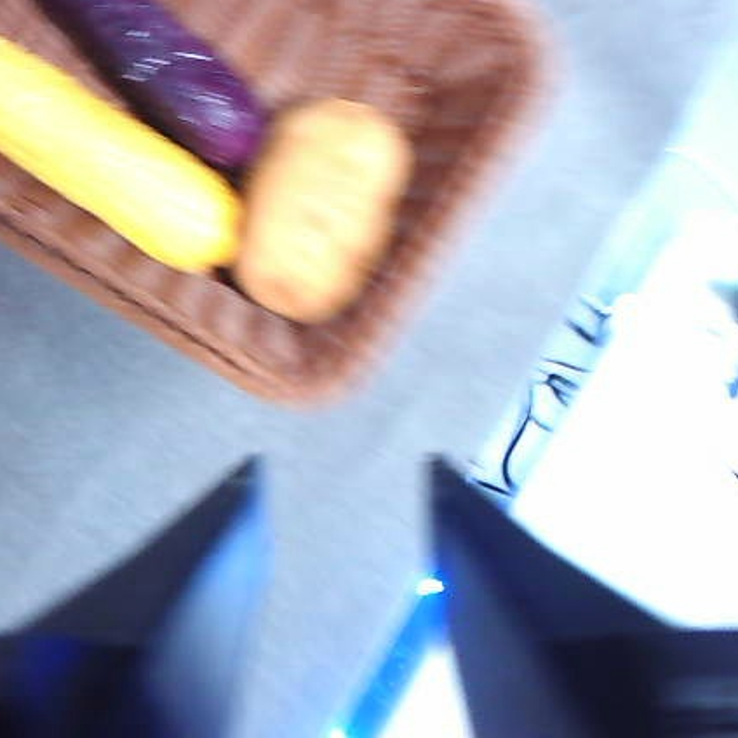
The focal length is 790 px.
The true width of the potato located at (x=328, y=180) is 2.5 in.
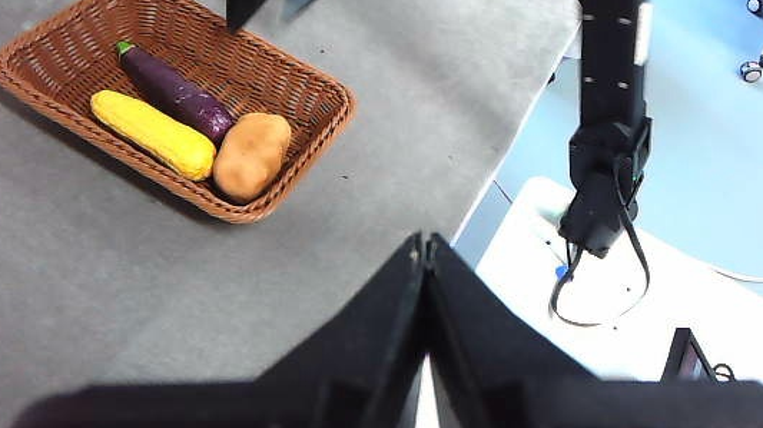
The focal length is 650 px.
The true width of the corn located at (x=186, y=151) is 1.3 in.
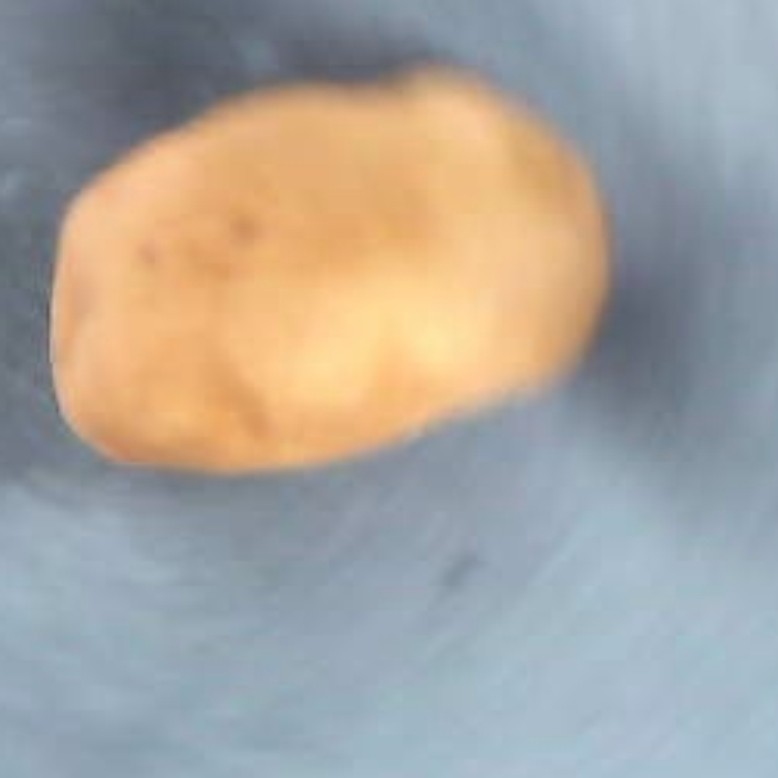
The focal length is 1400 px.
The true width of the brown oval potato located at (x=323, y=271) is 2.4 in.
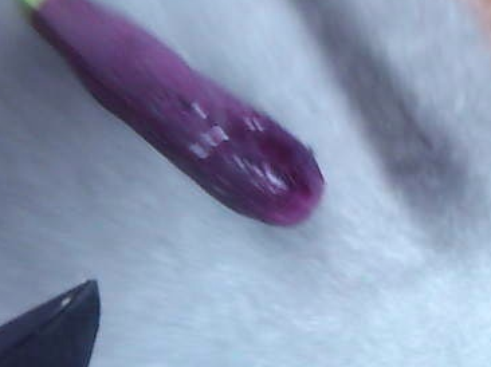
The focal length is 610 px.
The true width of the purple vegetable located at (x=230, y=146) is 1.4 in.
